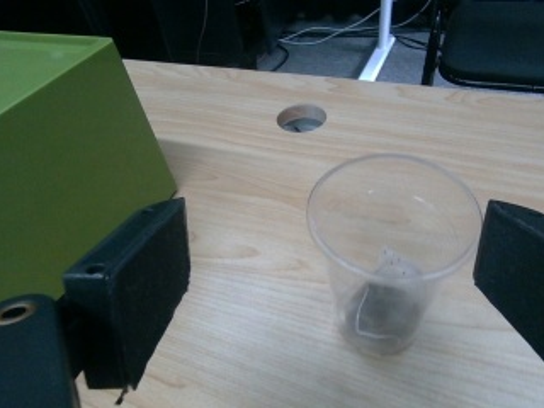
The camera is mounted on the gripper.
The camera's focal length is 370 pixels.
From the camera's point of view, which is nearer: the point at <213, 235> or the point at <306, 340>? The point at <306, 340>
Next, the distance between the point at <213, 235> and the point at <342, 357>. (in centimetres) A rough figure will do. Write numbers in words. Thirteen centimetres
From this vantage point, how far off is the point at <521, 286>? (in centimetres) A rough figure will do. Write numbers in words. Eight centimetres
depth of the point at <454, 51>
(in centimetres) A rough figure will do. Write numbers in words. Seventy-seven centimetres
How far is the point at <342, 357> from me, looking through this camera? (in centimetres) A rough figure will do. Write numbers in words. Twenty centimetres
